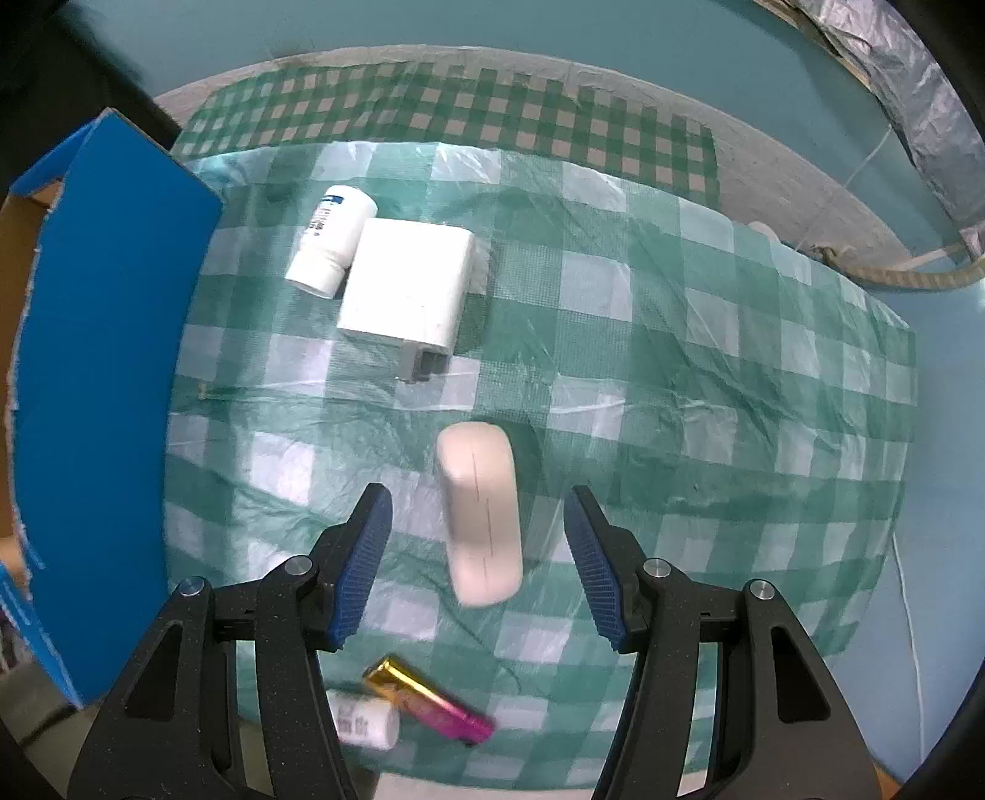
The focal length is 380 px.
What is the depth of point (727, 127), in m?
0.463
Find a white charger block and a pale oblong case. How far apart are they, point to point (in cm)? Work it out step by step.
White charger block: pixel (408, 284), depth: about 14.0 cm
Pale oblong case: pixel (479, 514), depth: about 12.8 cm
Offset across the image: about 8.9 cm
Depth offset = 14.0 - 12.8 = 1.2 cm
Total distance = sqrt(offset across the image^2 + depth offset^2) = sqrt(8.9^2 + 1.2^2) = 9.0 cm
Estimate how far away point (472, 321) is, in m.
0.165
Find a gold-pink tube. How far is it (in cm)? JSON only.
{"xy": [428, 706], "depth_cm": 14.8}
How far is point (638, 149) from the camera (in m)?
0.499
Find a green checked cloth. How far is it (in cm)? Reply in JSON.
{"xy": [708, 400], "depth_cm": 16.0}
